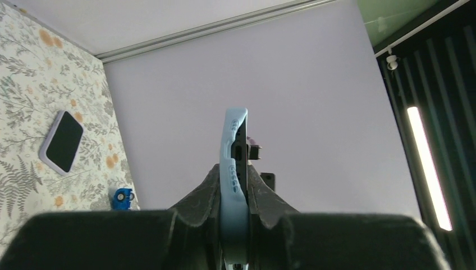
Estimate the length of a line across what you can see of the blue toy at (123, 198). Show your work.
True size: about 5.3 cm
Opposite edges: (113, 198), (132, 199)
Size in the image = sqrt((132 - 113)^2 + (199 - 198)^2) = 19 px
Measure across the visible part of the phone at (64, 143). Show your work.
True size: about 7.4 cm
Opposite edges: (47, 135), (77, 150)
Size in the image = sqrt((77 - 47)^2 + (150 - 135)^2) = 34 px
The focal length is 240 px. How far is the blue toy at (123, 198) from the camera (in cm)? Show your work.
Depth = focal length * true size / size in the image = 240 * 5.3 / 19 = 66.9 cm
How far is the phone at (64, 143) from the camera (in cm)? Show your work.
Depth = focal length * true size / size in the image = 240 * 7.4 / 34 = 52.2 cm
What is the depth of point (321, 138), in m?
0.843
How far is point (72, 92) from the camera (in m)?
0.630
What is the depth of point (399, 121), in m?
2.491
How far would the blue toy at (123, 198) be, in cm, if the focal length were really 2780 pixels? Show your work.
Depth = focal length * true size / size in the image = 2780 * 5.3 / 19 = 775.5 cm
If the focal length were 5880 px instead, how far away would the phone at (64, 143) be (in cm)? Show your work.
Depth = focal length * true size / size in the image = 5880 * 7.4 / 34 = 1279.8 cm
